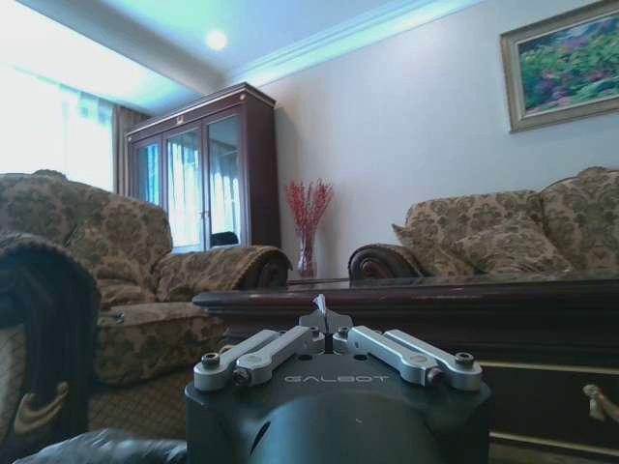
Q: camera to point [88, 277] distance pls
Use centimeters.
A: It's roughly 93.2 centimeters from the lens.
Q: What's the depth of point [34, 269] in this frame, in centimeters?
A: Somewhere near 84.9 centimeters.
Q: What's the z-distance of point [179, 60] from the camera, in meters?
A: Roughly 3.418 meters.
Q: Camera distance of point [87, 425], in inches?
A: Close to 36.4 inches.
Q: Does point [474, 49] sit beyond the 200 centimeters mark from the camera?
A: Yes
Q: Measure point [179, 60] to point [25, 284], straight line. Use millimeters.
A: My estimate is 3136 millimeters.
